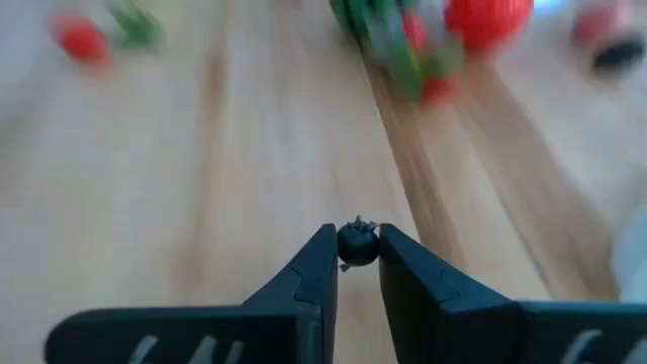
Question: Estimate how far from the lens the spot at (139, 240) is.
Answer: 13.6 centimeters

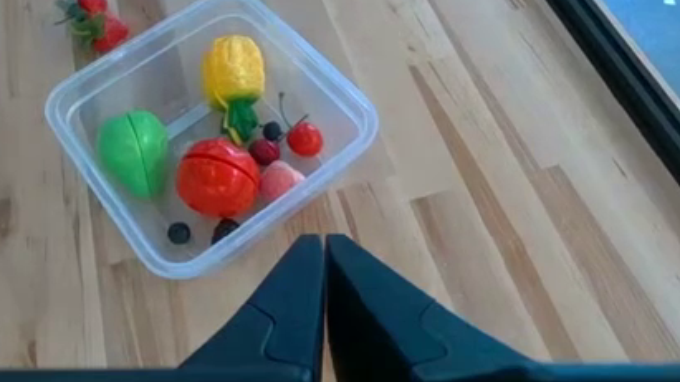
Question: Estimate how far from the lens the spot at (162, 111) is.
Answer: 41.0 centimeters

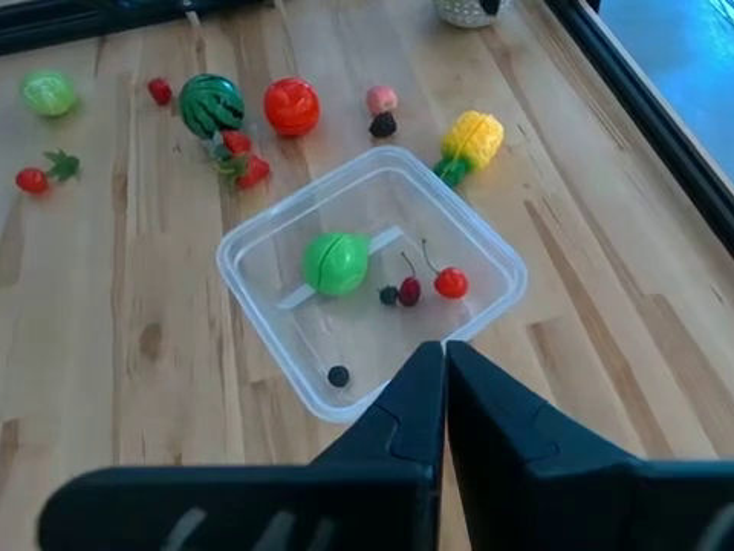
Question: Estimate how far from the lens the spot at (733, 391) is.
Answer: 33.6 centimeters

